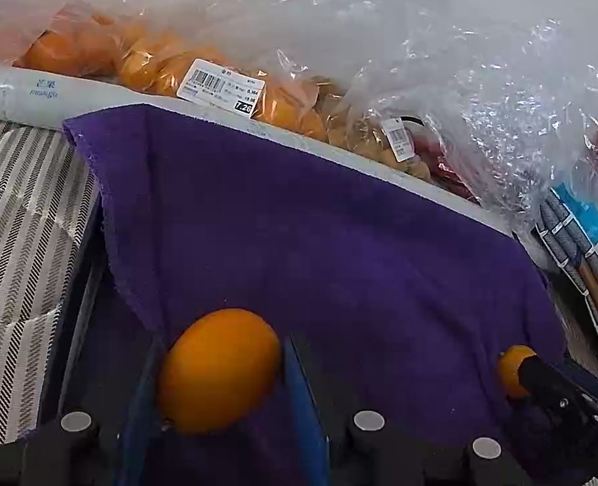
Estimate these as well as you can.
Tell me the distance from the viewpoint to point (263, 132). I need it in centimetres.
About 24.5 cm from the camera.

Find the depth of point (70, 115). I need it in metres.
About 0.194 m from the camera.

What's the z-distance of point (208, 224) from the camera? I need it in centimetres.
It's about 20.5 cm away.

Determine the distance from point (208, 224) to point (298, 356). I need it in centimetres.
roughly 12.0 cm

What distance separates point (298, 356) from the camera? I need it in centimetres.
Point (298, 356) sits about 10.2 cm away.

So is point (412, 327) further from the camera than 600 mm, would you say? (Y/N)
N

